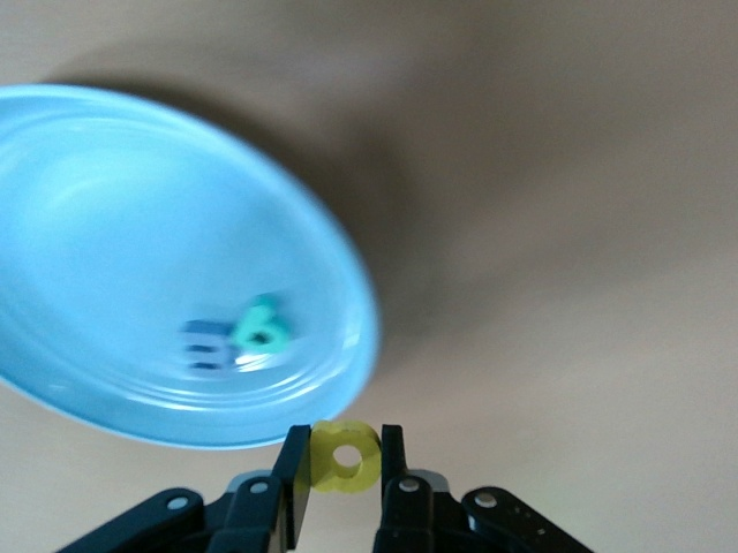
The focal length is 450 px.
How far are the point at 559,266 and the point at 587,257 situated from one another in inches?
0.46

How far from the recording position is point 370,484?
5.90 inches

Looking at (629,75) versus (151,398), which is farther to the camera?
(151,398)

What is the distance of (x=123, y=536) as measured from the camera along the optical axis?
9.6cm

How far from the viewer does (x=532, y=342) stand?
0.22 m

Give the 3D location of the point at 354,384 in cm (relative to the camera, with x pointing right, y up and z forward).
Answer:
(-0.8, -4.8, 20.7)

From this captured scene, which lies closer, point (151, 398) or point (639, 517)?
point (151, 398)

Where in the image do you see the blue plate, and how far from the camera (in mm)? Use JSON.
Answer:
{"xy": [103, 230], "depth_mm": 188}

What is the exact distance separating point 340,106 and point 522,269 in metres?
0.10

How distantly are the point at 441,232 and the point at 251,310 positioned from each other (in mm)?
93

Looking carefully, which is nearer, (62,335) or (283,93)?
(283,93)

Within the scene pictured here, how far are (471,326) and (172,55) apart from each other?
16.7 cm

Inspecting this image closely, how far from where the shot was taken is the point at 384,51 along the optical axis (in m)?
0.14

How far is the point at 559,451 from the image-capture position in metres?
0.28

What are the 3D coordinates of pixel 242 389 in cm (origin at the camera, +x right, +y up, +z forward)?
(-7.1, -5.9, 24.3)

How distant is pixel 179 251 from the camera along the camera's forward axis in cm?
19.3

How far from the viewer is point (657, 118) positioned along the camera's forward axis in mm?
154

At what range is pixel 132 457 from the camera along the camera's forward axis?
312mm
